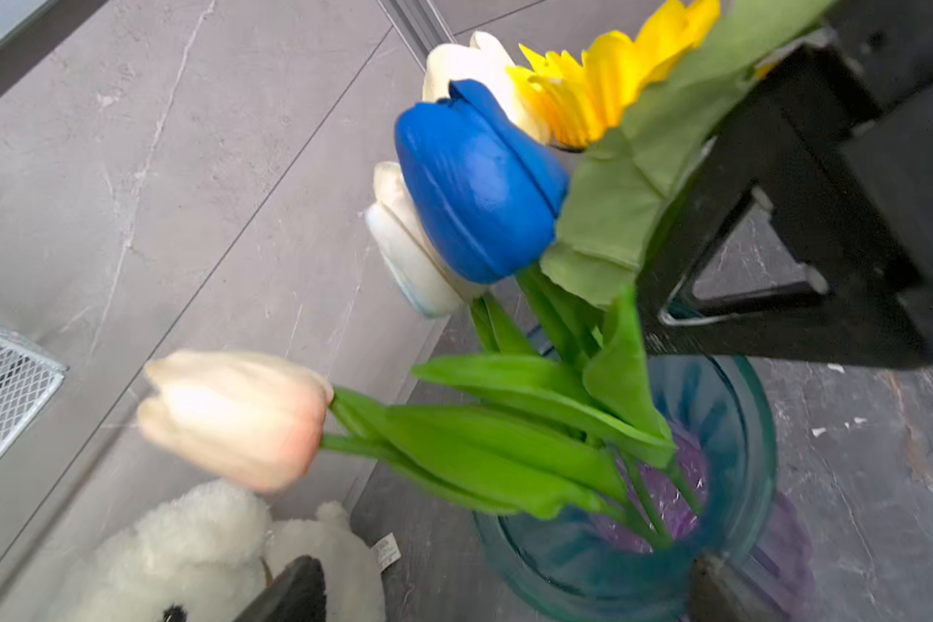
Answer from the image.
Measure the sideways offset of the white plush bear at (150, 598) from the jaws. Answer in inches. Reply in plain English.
The off-center distance of the white plush bear at (150, 598) from the gripper centerline is 8.0 inches left.
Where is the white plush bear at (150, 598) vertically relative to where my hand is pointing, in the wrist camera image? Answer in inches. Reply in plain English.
In the tool frame, the up-or-down offset from the tool line to the white plush bear at (150, 598) is 6.9 inches down.
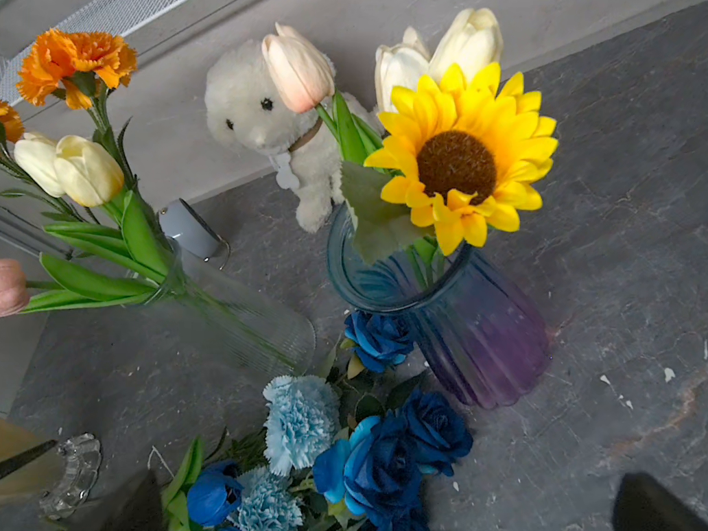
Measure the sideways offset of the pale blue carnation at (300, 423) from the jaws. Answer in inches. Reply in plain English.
The off-center distance of the pale blue carnation at (300, 423) from the gripper centerline is 3.3 inches left.
